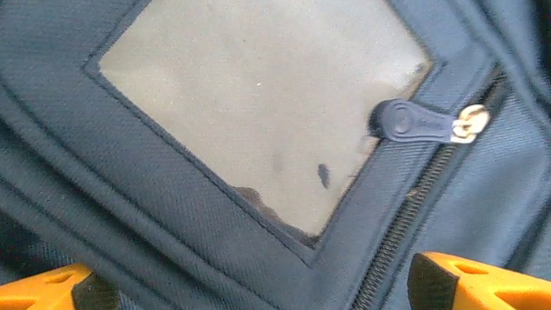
In this picture, how far from the camera is the backpack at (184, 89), in inches? Roughly is fine. Answer in JSON.
Answer: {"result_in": 4}
In the photo, does the backpack appear to the left of the hand? Answer in JSON.
Answer: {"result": true}
